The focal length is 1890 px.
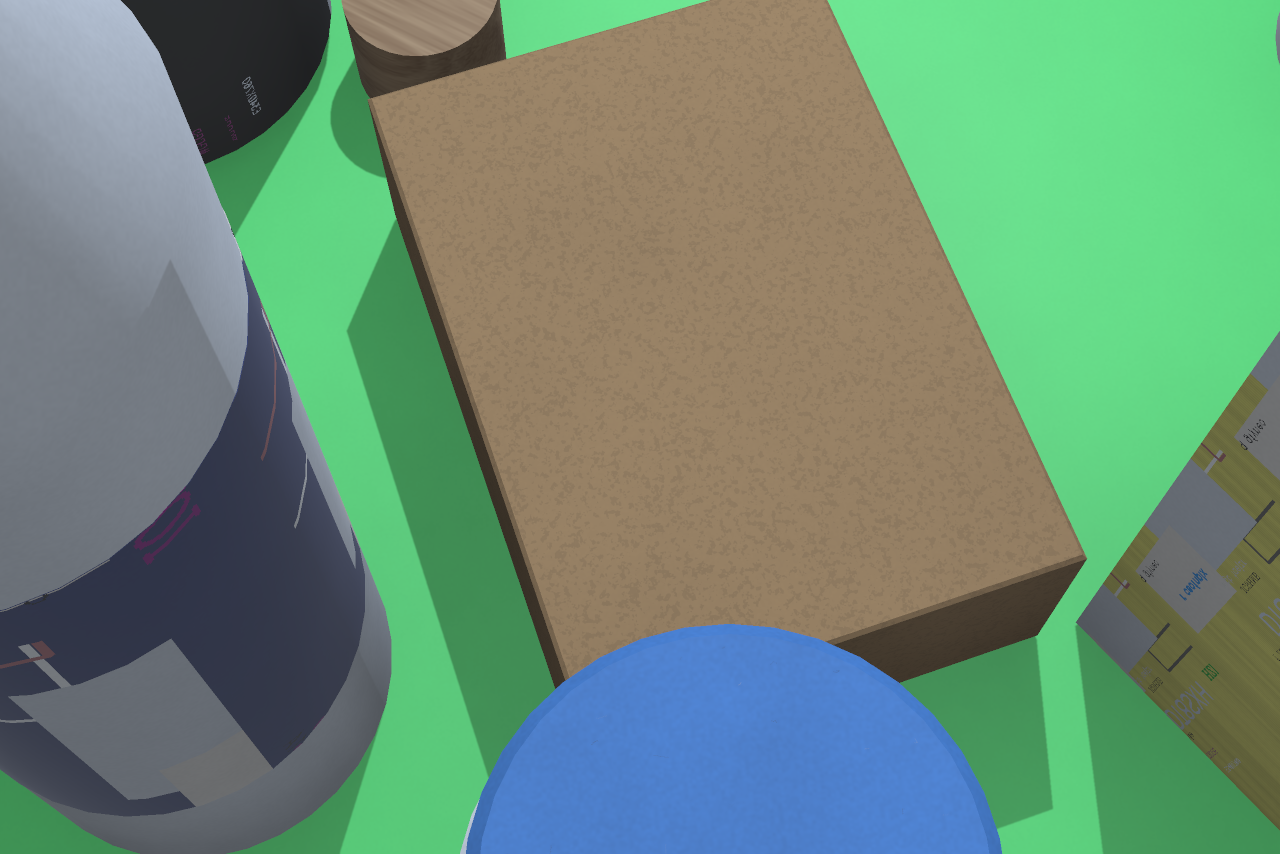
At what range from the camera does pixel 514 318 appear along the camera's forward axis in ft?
1.16

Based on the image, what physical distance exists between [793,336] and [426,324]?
93 mm

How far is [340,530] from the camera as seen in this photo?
314mm

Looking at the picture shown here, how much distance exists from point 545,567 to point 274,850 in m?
0.08

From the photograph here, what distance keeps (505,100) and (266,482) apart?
0.14 metres

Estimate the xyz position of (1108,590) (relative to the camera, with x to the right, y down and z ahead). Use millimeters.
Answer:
(89, 31, 357)

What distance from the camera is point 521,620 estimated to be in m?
0.38

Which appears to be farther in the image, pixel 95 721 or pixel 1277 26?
pixel 1277 26

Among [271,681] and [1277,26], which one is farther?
[1277,26]

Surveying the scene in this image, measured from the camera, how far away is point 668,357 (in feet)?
1.15

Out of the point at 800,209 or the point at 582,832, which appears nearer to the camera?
the point at 582,832

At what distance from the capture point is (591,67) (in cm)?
37.6

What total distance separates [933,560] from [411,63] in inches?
6.27

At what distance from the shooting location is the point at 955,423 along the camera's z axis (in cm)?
34.6

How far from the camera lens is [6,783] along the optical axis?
14.50 inches

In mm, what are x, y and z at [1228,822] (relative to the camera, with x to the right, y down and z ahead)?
(114, 76, 365)

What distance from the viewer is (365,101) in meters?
0.43

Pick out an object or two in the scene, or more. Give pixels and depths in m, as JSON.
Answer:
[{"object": "box", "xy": [719, 347], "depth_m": 0.352}]
